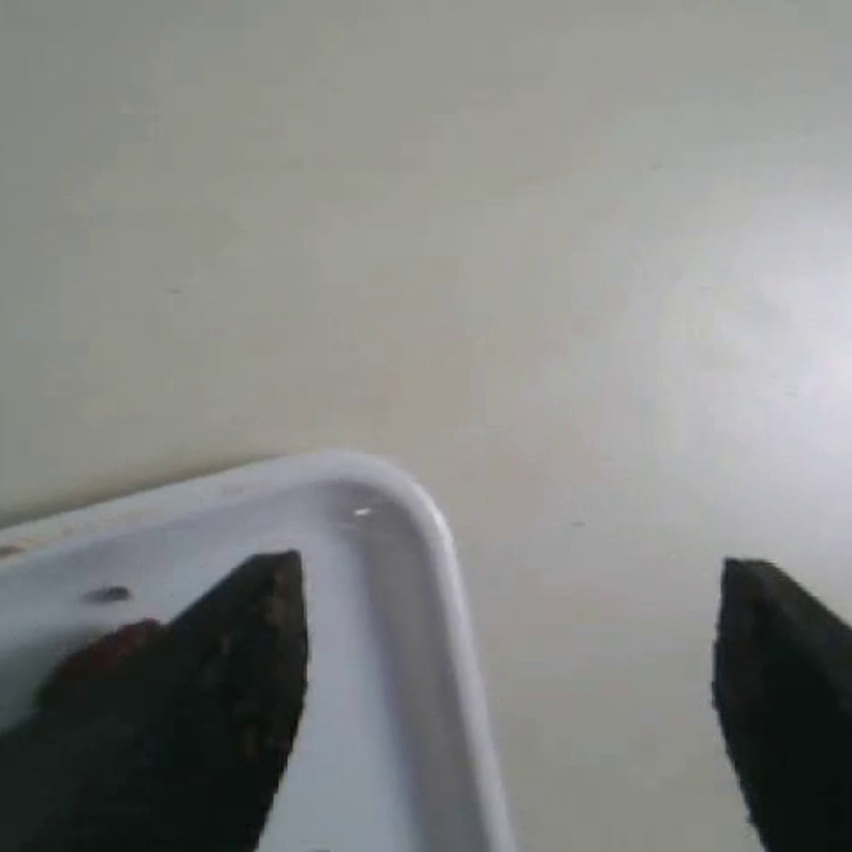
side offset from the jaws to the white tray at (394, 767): left: 1.1 inches
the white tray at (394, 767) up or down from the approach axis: down
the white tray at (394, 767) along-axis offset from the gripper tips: 2.3 inches
